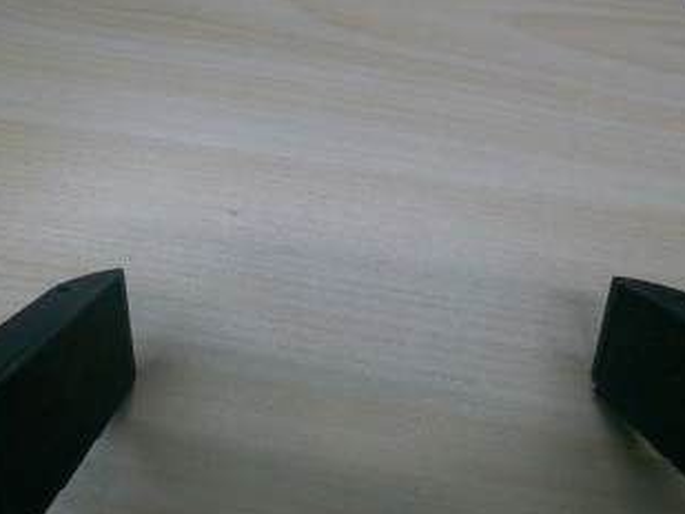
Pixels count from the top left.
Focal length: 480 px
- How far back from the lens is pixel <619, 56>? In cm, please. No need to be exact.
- Roughly 11 cm.
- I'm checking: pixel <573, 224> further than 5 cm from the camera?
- Yes.
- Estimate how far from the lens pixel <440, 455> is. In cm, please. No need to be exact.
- Somewhere near 7 cm.
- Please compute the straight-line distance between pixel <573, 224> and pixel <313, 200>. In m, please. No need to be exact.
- I'd say 0.05 m.
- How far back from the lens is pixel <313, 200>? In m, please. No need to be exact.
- About 0.08 m.
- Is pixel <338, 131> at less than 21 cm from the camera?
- Yes.
